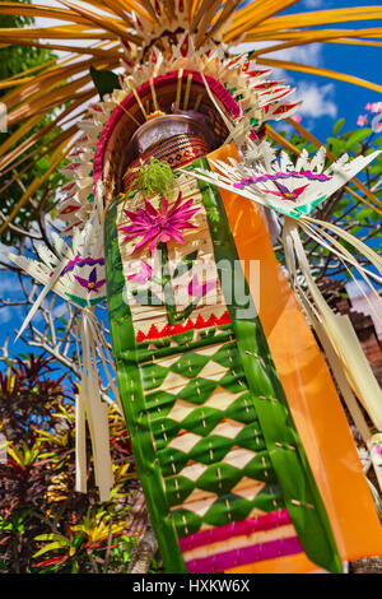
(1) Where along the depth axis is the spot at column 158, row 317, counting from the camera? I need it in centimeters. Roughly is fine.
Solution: I'd say 95cm.
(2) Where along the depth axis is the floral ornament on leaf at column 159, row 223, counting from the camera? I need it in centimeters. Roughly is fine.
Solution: I'd say 100cm.
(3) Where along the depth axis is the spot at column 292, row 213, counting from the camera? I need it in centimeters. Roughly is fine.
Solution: I'd say 92cm.
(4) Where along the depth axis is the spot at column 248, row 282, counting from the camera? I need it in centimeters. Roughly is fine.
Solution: I'd say 95cm.
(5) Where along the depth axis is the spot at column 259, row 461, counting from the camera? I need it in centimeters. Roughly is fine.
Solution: I'd say 83cm.
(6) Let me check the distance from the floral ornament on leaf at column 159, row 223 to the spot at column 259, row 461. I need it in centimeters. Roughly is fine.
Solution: approx 42cm
